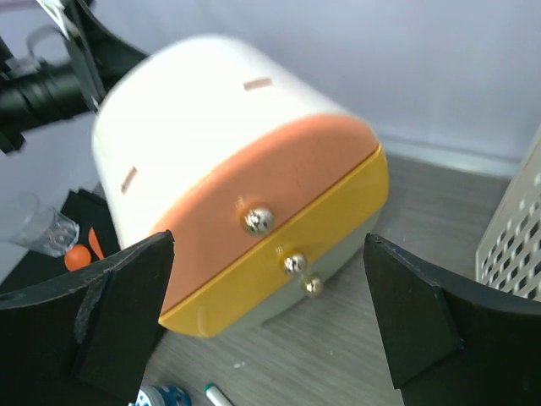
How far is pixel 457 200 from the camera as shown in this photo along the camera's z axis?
1.280 feet

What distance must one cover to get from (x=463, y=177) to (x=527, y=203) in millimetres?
191

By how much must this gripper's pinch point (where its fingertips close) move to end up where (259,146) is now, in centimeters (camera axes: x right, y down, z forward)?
(-0.5, -5.2, 5.0)

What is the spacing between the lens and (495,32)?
11.49 inches

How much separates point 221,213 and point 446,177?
0.320 meters

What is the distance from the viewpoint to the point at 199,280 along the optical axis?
0.238 metres

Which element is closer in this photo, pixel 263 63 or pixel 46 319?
pixel 46 319

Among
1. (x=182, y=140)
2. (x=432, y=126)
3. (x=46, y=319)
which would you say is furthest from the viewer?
(x=432, y=126)

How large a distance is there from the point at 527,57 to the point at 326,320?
323 mm

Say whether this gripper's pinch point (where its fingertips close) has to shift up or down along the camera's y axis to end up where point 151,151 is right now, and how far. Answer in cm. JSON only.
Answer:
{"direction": "up", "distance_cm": 5.3}

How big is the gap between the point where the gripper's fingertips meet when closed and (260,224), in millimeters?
69

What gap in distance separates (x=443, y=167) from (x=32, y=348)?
44.7cm

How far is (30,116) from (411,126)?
1.455ft

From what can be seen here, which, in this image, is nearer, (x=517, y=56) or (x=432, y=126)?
(x=517, y=56)

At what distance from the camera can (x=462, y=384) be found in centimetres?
7.3

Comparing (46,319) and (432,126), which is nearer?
(46,319)

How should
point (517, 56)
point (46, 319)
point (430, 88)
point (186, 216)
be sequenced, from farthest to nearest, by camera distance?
point (430, 88) → point (517, 56) → point (186, 216) → point (46, 319)

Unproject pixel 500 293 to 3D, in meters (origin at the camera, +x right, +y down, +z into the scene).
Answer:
(0.058, 0.023, 0.083)

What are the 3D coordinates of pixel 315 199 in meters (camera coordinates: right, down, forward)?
(0.034, -0.003, 0.256)

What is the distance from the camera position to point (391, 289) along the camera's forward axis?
115 millimetres

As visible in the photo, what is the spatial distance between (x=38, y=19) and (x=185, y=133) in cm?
51.6

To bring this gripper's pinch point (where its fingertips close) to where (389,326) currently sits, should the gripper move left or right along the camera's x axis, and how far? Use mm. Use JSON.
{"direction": "right", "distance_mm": 45}

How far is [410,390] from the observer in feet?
0.326

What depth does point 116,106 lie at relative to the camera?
0.887 ft

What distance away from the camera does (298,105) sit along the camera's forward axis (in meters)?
0.210

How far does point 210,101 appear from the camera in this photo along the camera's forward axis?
0.232m

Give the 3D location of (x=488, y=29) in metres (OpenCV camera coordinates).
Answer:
(0.194, -0.155, 0.293)
